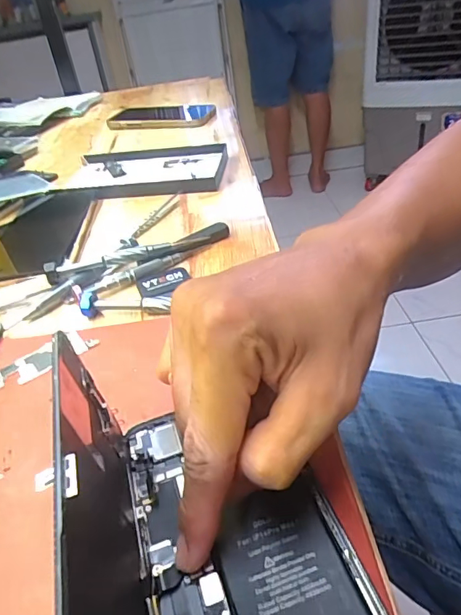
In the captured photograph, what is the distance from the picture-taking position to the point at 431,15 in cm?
136.2

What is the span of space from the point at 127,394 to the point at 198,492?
0.108 metres

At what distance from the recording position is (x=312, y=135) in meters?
1.889

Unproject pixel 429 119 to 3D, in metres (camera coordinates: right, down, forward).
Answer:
(0.676, -0.640, 1.594)

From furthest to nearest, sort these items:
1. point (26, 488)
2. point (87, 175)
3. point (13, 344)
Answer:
point (87, 175), point (13, 344), point (26, 488)

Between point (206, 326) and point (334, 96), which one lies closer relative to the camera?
point (206, 326)

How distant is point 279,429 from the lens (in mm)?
167

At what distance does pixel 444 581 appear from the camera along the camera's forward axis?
15.29 inches

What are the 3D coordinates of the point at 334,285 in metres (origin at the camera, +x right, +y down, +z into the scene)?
(0.040, -0.008, 0.183)

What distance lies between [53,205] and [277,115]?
1.417 m

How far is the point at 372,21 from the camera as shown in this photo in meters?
1.397

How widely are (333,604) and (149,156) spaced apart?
501mm

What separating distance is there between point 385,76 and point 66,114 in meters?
1.187

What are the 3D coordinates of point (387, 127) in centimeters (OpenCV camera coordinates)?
(54.3, -61.9, 161.3)

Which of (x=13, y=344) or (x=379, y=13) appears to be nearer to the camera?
(x=13, y=344)

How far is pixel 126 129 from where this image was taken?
67.9 centimetres

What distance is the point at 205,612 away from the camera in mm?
165

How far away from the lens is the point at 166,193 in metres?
0.487

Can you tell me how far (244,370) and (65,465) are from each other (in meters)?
0.063

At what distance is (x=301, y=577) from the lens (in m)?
0.169

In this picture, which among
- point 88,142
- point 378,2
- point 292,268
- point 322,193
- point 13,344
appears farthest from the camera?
point 322,193

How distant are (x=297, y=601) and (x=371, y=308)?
109 mm

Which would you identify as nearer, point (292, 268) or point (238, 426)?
point (238, 426)
